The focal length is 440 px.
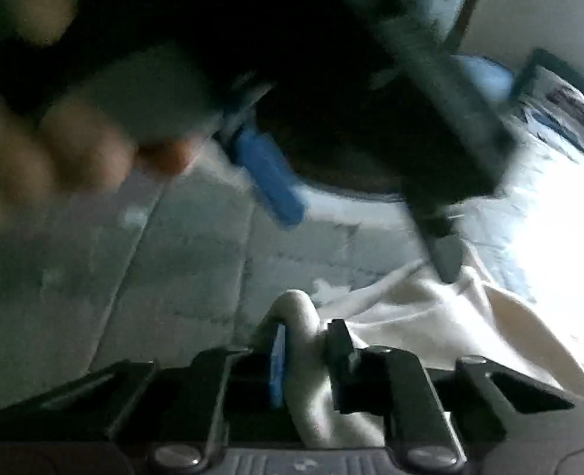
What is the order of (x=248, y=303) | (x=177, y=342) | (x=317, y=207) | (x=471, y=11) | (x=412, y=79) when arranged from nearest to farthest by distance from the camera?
(x=412, y=79)
(x=177, y=342)
(x=248, y=303)
(x=317, y=207)
(x=471, y=11)

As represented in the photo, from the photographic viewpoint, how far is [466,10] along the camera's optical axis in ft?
5.908

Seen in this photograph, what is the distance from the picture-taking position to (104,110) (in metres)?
0.098

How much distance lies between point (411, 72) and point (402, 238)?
195 mm

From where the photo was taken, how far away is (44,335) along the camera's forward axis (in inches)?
6.37

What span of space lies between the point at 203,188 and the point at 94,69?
17.5 cm

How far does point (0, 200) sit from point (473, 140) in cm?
12.1

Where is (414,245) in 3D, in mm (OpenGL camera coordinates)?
(79, -5, -276)

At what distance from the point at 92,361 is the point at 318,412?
9.4 cm

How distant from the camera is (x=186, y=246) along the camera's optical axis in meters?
0.226

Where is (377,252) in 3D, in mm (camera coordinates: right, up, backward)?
(52, -9, -263)

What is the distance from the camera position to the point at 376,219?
0.947 ft

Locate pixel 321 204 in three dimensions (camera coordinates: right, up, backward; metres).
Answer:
(0.019, 0.021, -0.286)

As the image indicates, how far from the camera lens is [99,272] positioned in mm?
197

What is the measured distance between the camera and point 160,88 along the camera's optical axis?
103 mm

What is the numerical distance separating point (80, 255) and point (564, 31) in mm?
2086

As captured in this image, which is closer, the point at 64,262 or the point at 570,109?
the point at 64,262

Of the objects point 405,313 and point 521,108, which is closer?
point 405,313

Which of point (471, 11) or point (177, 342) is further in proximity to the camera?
point (471, 11)

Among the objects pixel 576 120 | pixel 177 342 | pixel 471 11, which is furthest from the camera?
pixel 471 11

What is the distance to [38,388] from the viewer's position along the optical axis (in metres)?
0.143

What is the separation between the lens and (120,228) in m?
0.223

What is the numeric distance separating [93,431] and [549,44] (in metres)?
2.137
